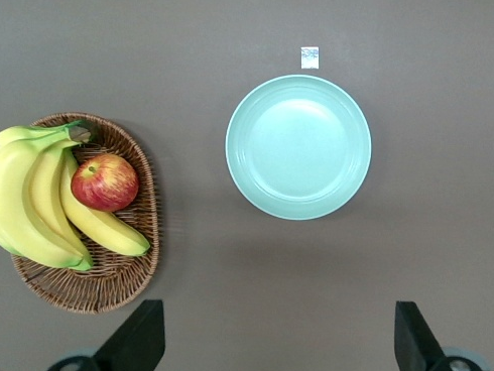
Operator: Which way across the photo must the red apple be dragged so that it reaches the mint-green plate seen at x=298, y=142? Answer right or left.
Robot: right
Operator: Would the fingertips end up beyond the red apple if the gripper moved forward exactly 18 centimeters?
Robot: nope
